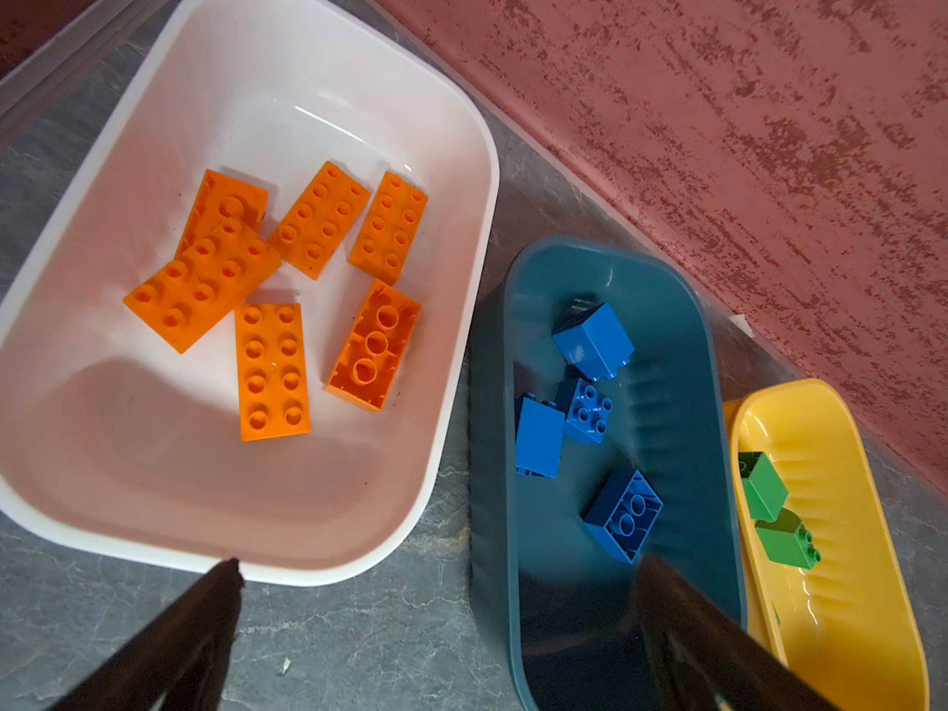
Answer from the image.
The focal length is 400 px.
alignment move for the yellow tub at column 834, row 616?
right 338 mm; down 250 mm

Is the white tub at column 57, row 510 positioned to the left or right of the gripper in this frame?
left

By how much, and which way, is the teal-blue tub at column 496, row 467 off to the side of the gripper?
right 31 mm

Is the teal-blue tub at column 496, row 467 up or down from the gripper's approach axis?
down

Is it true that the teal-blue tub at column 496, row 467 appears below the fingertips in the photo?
no

